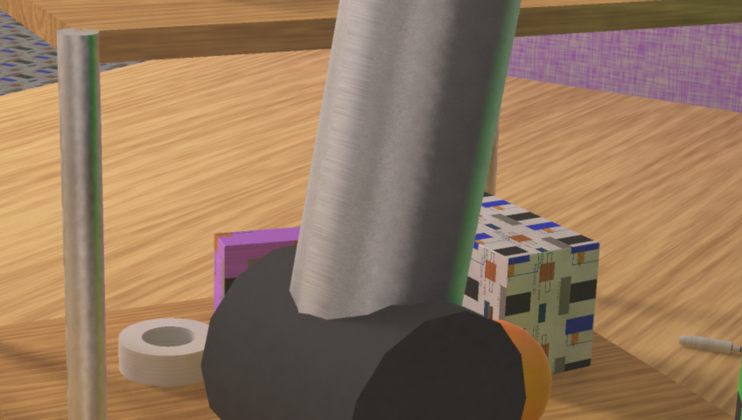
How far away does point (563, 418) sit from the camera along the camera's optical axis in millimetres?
853

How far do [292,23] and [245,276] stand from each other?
17.2 centimetres

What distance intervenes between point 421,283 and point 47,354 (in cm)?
49.0

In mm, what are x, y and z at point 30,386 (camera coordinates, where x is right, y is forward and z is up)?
(-195, 872, -101)

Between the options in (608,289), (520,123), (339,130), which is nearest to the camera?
(339,130)

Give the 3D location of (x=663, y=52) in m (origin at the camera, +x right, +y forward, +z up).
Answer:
(0.322, 1.678, 0.173)

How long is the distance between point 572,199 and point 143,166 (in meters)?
0.38

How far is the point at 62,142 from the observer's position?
62.2 cm

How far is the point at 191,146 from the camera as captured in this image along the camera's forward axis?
4.727 ft

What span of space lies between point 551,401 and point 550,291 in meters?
0.06

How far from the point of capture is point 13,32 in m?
6.08

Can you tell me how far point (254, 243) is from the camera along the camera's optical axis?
0.91 metres

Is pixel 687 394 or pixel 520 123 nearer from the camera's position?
pixel 687 394

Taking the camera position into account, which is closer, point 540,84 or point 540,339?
point 540,339

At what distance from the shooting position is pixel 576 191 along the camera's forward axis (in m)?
1.34

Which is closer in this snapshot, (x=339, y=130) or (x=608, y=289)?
(x=339, y=130)

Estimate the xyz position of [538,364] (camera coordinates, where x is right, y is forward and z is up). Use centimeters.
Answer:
(8.8, 80.0, -8.1)

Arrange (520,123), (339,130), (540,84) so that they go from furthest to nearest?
(540,84) → (520,123) → (339,130)

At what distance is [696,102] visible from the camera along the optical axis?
5.483ft

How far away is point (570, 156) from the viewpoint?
1.45 m

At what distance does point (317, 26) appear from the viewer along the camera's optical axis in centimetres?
66.0

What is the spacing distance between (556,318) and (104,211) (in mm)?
474

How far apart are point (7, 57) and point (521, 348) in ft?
16.64
